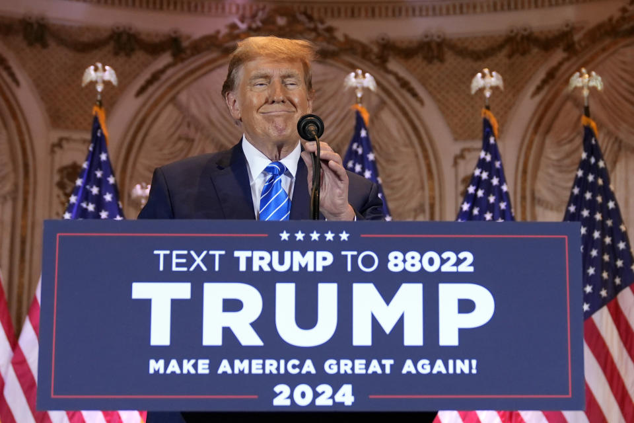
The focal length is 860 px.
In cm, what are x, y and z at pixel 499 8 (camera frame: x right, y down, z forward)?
(183, -203, 861)

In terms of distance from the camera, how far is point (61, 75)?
843cm

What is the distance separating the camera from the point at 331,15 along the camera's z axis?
29.0 ft

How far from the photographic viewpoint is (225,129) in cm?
868

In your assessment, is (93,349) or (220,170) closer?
(93,349)

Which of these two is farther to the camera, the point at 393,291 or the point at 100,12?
the point at 100,12

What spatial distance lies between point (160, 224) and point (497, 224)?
2.11 ft

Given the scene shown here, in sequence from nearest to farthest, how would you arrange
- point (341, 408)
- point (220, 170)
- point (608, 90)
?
1. point (341, 408)
2. point (220, 170)
3. point (608, 90)

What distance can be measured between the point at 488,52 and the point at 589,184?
2.70 metres

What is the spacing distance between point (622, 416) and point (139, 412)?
316cm

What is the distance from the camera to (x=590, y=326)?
5.84m

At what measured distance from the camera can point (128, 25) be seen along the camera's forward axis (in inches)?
338

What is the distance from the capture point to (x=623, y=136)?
8047mm

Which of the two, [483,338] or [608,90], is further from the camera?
[608,90]

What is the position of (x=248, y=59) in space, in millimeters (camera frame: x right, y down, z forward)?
(-187, -416, 2359)

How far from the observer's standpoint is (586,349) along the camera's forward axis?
581 cm

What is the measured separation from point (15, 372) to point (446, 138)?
4801mm

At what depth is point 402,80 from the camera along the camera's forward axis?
28.8ft

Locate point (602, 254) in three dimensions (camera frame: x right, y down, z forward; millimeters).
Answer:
(2018, 301, 6078)

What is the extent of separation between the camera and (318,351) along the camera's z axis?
5.24 ft

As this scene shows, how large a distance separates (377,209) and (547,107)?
20.9ft

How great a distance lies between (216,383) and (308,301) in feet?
0.74

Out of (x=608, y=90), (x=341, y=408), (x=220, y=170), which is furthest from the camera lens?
(x=608, y=90)
